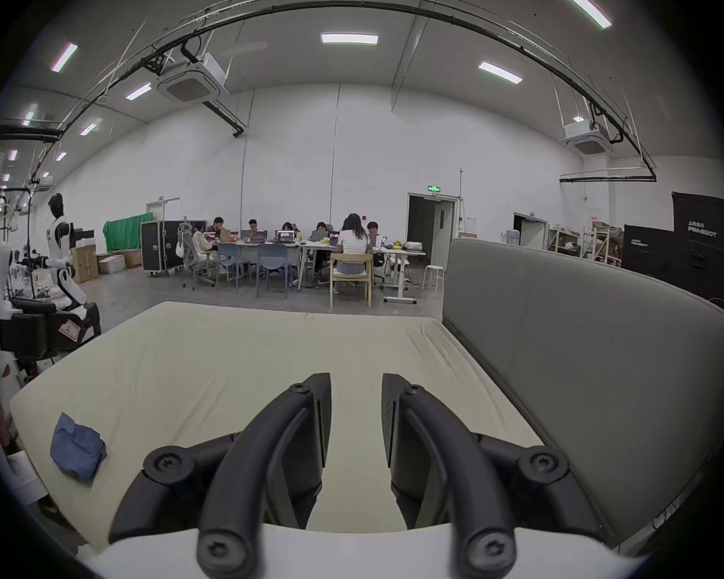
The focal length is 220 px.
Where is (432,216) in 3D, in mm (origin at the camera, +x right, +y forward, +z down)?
(2263, 6702, -2320)

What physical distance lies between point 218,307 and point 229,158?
6.119 meters

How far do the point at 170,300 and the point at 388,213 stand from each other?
5.338m

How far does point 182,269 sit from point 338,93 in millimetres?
6552

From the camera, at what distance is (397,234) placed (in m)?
5.999

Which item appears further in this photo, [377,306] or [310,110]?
[310,110]

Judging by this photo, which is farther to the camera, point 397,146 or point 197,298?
point 397,146

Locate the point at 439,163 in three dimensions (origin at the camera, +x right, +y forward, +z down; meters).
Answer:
(2.248, 5.534, -3.584)

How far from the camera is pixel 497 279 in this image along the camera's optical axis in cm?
77.5

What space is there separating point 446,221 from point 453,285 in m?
5.918

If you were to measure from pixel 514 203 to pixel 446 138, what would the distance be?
3060 mm

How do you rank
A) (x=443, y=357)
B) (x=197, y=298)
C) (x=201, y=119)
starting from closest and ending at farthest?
(x=443, y=357), (x=197, y=298), (x=201, y=119)

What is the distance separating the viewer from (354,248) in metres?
2.807

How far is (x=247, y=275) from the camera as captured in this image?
14.457ft

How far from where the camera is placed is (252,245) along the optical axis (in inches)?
140.21

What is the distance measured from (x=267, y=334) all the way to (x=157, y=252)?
16.402 feet

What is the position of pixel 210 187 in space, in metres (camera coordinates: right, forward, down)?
(-4.464, 5.209, -3.010)

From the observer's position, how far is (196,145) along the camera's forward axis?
4768 millimetres

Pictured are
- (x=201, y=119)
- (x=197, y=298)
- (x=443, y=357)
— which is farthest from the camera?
(x=201, y=119)

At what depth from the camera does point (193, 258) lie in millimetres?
3091

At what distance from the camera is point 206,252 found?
128.38 inches

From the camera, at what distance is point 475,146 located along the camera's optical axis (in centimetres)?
541.4
